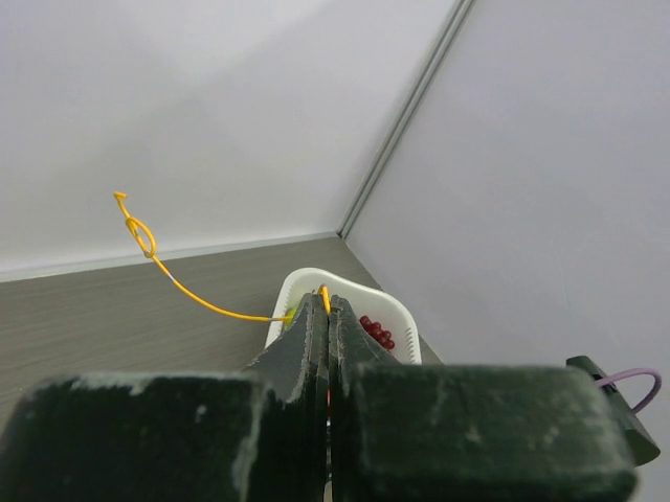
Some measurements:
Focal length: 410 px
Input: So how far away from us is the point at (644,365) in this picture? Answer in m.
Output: 0.737 m
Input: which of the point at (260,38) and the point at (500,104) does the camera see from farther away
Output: the point at (500,104)
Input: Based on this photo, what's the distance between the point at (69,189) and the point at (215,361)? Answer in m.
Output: 0.399 m
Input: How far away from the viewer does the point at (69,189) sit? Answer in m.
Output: 0.706 m
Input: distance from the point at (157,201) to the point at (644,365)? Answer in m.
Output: 0.976 m
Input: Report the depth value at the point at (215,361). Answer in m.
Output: 0.779 m
